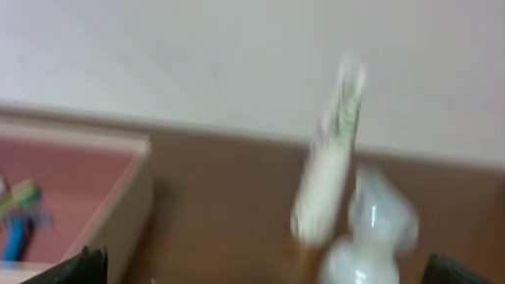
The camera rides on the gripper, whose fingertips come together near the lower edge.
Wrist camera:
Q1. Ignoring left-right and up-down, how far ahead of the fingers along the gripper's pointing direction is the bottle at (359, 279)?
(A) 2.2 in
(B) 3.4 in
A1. (A) 2.2 in

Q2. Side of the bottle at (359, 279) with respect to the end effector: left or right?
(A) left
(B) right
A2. (B) right

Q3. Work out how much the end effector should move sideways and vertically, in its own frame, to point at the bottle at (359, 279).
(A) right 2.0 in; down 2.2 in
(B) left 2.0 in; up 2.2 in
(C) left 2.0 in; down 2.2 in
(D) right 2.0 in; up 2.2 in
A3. (A) right 2.0 in; down 2.2 in

